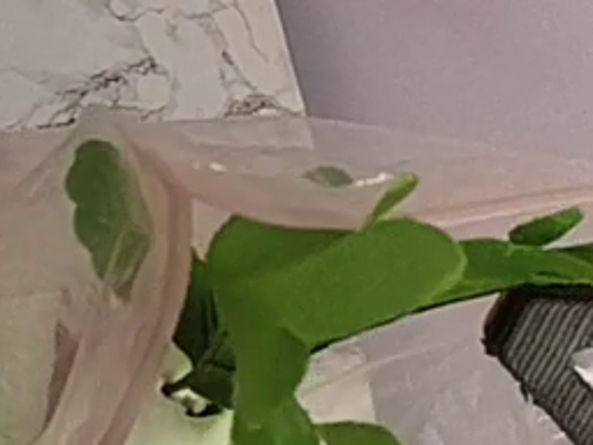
Query: Range to the spot at pixel (x=193, y=52)?
Result: approx. 0.587 meters
Query: Is the spot at pixel (x=482, y=73) less than 1 meter out from the lens?
Result: yes
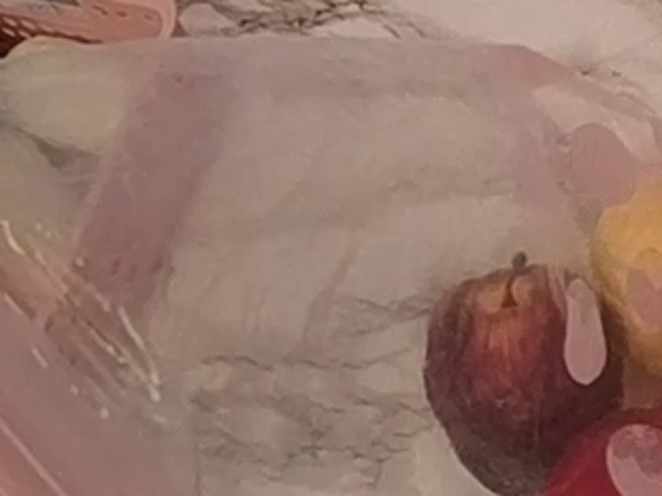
Query: Range to the spot at pixel (x=633, y=122)?
Result: approx. 0.319 meters
Query: Is the spot at pixel (x=233, y=394) less than 0.2 meters out from the lens?
Result: no
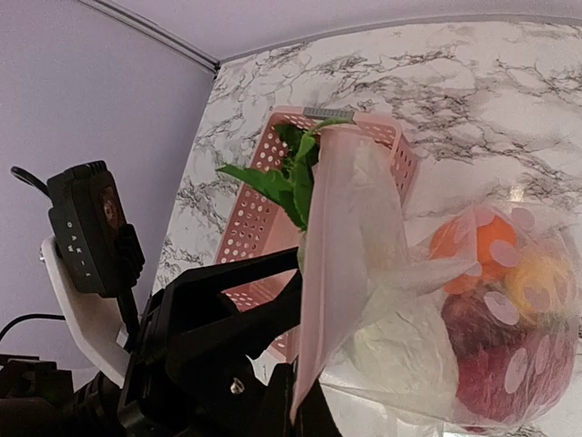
Query: Range to the spot at pixel (x=314, y=21)?
Result: approx. 0.514 meters
Query: Is the spot at pixel (x=165, y=94) less than 0.4 meters out from the lens?
Result: no
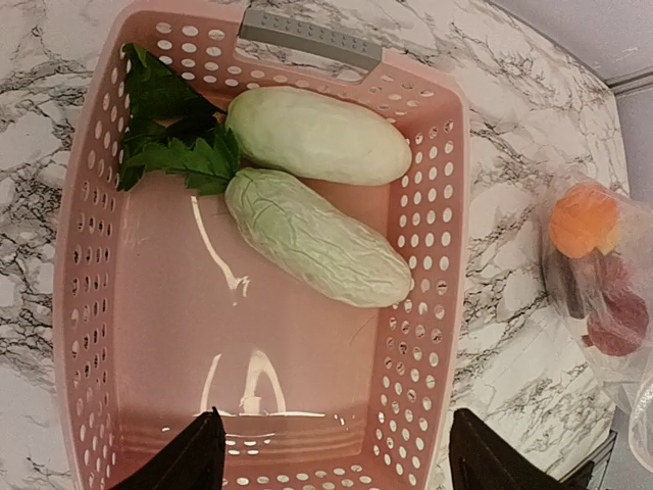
Query: Range to the spot at pixel (x=201, y=38)?
Result: approx. 0.153 meters
Query: Is the spot at pixel (x=528, y=45) less than 0.22 meters out from the lens?
Result: no
